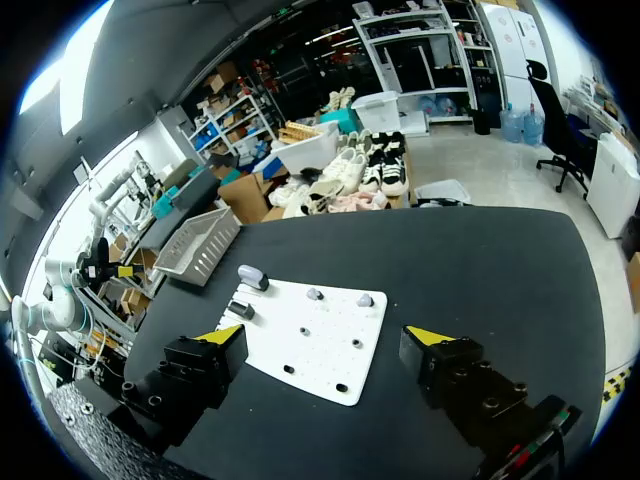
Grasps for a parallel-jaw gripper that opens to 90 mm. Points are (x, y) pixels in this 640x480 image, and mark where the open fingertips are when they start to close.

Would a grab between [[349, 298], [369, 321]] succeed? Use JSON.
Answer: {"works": false, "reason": "slips"}

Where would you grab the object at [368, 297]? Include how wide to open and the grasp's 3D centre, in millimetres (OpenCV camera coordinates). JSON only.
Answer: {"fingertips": [[357, 296], [375, 312]], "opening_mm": 38, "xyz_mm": [57, 72, 277]}

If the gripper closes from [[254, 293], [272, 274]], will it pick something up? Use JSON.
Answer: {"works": true}

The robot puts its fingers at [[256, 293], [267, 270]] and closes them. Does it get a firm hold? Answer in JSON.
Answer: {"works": true}

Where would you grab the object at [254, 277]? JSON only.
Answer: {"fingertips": [[246, 296], [265, 265]]}

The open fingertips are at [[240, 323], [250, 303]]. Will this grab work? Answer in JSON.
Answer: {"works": true}

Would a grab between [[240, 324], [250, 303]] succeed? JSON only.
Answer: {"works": true}

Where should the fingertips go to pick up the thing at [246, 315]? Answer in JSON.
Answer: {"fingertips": [[230, 312], [262, 314]]}

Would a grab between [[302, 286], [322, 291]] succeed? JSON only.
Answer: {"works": false, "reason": "finger_hits_object"}

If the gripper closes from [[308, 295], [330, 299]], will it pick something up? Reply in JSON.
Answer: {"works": true}

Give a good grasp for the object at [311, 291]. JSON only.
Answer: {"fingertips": [[311, 312], [325, 285]]}

